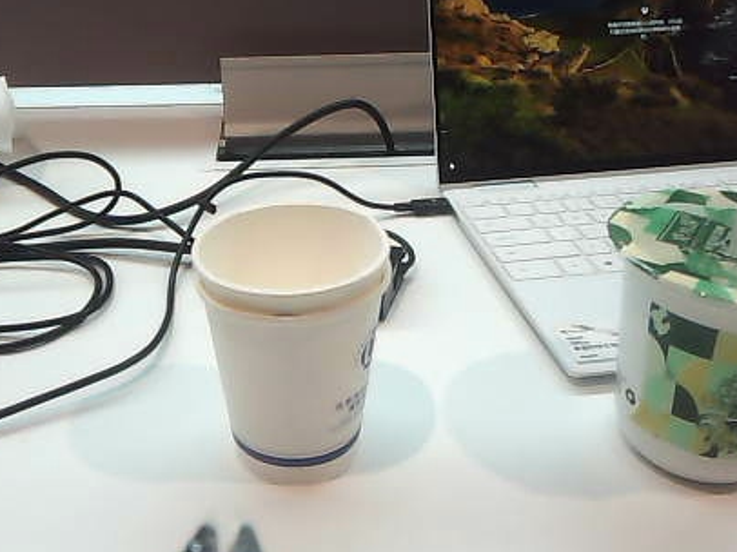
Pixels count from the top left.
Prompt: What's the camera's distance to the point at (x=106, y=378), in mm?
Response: The distance from the camera to the point at (x=106, y=378) is 384 mm.

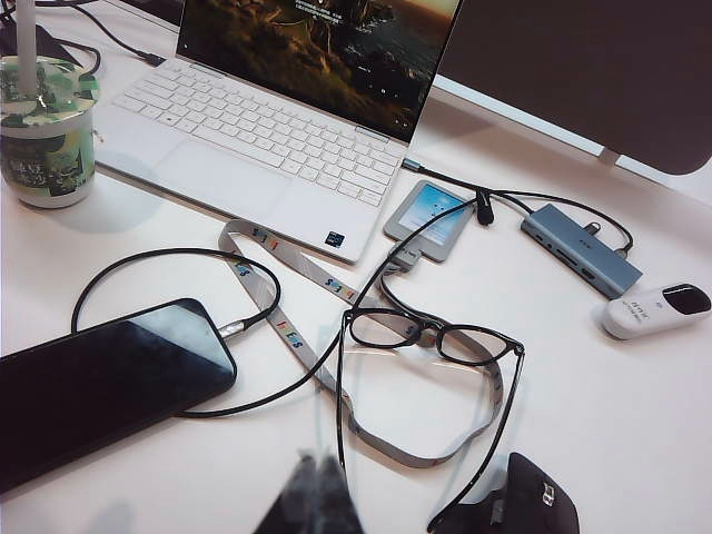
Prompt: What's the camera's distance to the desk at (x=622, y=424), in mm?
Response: The distance from the camera to the desk at (x=622, y=424) is 405 mm.

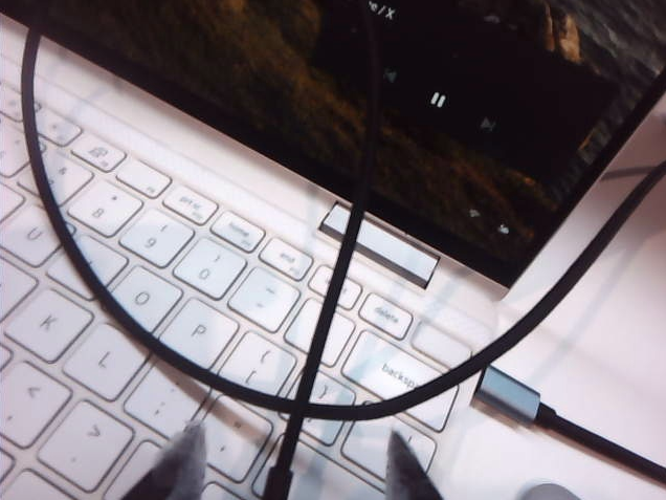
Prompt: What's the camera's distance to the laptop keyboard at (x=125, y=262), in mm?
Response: The distance from the camera to the laptop keyboard at (x=125, y=262) is 140 mm.

